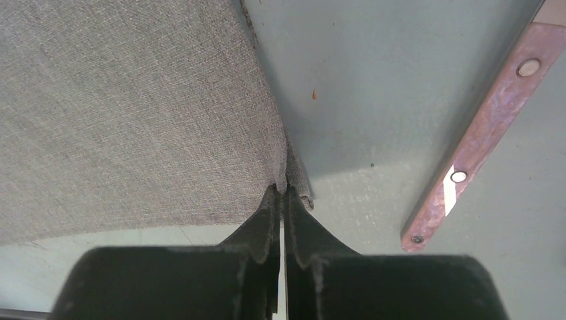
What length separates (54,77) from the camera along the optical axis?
14.6 cm

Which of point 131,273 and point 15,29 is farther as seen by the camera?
point 15,29

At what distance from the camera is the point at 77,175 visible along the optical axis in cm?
19.5

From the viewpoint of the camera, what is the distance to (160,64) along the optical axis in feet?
0.422

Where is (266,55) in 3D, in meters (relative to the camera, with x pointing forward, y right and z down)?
(0.117, -0.008, -0.043)

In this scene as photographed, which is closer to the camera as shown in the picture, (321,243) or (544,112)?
(321,243)

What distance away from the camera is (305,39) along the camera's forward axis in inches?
4.32

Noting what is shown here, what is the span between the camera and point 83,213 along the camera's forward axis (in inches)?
8.87

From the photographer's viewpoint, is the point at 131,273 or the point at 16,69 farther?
the point at 16,69

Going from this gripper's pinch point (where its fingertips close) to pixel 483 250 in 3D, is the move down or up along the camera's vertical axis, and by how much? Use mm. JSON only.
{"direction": "down", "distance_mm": 32}

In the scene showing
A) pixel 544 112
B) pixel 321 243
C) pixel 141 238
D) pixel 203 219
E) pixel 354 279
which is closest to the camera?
pixel 354 279

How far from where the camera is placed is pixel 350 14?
10.1cm

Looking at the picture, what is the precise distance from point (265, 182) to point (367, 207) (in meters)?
0.057

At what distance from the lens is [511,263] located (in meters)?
0.155

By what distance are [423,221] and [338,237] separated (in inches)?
2.00

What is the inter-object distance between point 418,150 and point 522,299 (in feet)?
0.419

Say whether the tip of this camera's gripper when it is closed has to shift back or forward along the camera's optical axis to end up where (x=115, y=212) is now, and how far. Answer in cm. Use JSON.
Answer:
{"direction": "forward", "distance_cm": 6.5}

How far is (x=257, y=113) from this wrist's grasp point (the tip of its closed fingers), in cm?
4.3

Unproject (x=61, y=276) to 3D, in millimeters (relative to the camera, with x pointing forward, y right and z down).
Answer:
(319, -251, 131)

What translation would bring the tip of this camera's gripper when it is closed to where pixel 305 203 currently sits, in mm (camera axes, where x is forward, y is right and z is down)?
(10, 13, 7)

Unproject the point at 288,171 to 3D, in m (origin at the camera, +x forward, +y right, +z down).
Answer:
(0.152, 0.001, 0.006)

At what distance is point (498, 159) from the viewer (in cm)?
12.1

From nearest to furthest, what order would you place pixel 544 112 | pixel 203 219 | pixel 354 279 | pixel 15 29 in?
1. pixel 354 279
2. pixel 544 112
3. pixel 15 29
4. pixel 203 219

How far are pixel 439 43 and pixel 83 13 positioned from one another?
14.1 centimetres

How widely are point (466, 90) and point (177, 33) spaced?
11.6 cm

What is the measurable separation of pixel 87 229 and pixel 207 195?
0.449 feet

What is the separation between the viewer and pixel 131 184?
18.9 centimetres
